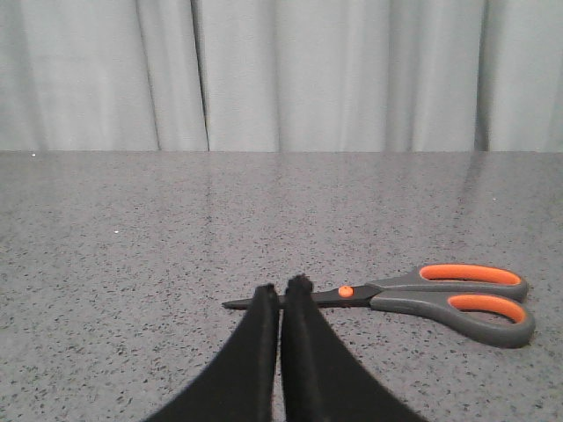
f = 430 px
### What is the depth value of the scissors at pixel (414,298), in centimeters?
Along the camera's viewing axis, the scissors at pixel (414,298) is 27.8 centimeters out.

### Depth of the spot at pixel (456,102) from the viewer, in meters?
From the lens, the spot at pixel (456,102) is about 0.621 meters away.

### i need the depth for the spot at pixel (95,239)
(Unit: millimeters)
The z-distance from the camera to the spot at pixel (95,239) is 377 millimeters.

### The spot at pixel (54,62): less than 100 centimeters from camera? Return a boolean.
True

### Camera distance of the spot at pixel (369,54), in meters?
Seen from the camera, the spot at pixel (369,54) lies at a depth of 0.587 meters.

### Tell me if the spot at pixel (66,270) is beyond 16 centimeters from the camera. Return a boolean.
True

